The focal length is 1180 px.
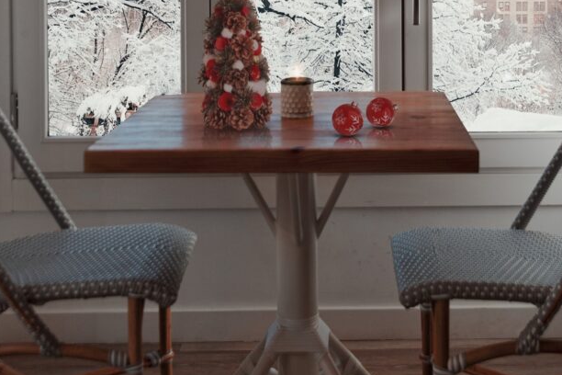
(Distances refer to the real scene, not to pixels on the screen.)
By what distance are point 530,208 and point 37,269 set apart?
1.13 m

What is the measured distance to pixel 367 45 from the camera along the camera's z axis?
3.52 metres

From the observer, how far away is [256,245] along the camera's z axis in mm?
3549

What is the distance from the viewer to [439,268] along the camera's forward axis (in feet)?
7.77

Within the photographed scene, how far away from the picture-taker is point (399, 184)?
350cm

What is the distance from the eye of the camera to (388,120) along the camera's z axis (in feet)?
7.91

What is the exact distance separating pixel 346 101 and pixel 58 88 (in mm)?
1050

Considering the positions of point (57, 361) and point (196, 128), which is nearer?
point (196, 128)

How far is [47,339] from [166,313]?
1.55ft

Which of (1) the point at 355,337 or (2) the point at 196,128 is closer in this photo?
(2) the point at 196,128

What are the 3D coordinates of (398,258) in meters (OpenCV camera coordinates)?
(0.25, 0.15, 2.52)

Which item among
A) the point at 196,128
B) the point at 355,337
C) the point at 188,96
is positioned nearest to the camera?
the point at 196,128

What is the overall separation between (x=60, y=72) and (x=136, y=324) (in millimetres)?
1389

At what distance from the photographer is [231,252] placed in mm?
3549

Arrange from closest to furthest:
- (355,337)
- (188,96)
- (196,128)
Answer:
(196,128) < (188,96) < (355,337)

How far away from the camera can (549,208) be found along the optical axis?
3.53 m

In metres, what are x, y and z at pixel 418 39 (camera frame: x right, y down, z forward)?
(0.40, -0.43, 3.49)

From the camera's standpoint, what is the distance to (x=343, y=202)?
3.51m

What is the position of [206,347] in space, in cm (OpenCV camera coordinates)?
(-22, 48, 350)

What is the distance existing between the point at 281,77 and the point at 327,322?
0.74 m

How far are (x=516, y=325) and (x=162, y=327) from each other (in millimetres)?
1289

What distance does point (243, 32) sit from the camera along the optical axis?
240cm

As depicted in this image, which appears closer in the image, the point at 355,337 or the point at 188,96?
the point at 188,96
